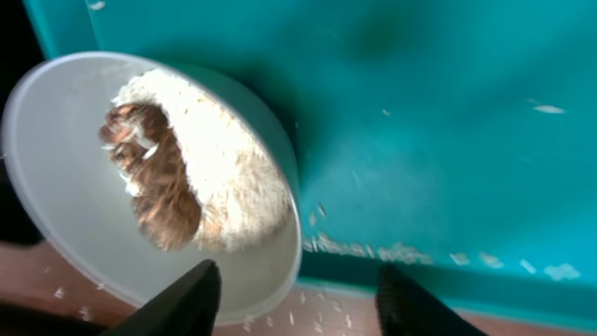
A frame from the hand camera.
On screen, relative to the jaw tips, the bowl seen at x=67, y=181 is higher.
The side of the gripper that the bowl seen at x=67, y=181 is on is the left.
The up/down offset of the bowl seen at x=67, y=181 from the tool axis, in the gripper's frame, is 8 millimetres up.
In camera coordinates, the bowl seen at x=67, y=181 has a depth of 134 millimetres.
